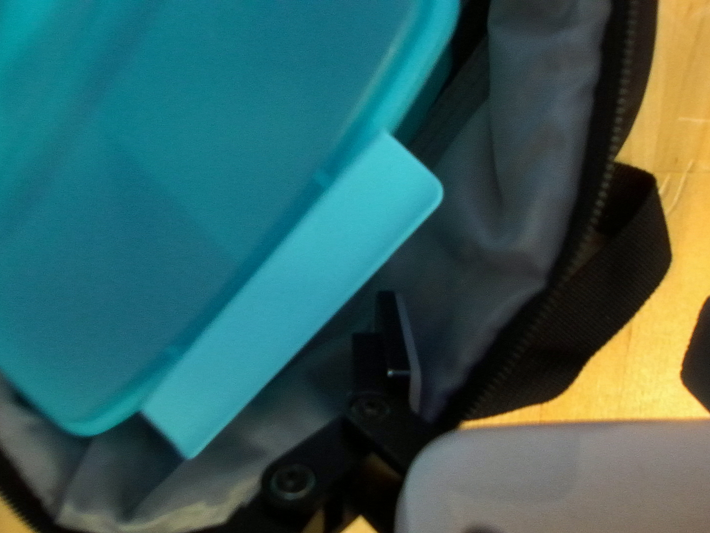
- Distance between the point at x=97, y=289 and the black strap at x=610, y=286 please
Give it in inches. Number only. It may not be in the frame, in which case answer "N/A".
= 6.7
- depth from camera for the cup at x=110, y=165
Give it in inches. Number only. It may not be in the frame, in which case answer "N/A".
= N/A
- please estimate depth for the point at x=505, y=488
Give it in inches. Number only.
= 2.8
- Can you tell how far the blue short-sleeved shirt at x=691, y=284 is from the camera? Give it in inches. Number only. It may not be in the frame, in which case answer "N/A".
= N/A
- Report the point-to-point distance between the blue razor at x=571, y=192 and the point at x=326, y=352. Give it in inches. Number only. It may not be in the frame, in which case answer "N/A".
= N/A
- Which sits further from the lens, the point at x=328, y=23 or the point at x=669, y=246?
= point at x=669, y=246
